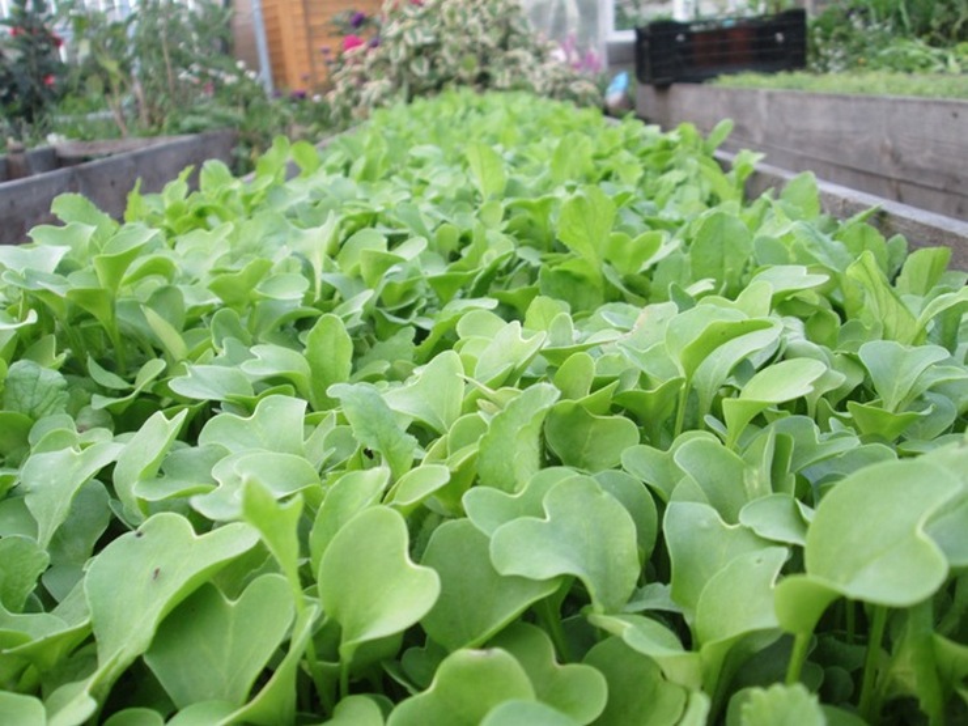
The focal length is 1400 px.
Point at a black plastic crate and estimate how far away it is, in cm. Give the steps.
Pixel: (720, 47)
Endpoints: (636, 56), (806, 37)
Size in pixels = sqrt((806 - 636)^2 + (56 - 37)^2) = 171 px
True size: about 56.2 cm
Distance = focal length * true size / size in pixels = 1400 * 56.2 / 171 = 460.1 cm
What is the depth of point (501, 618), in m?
1.070
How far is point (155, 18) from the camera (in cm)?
591.1
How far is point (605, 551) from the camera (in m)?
1.094
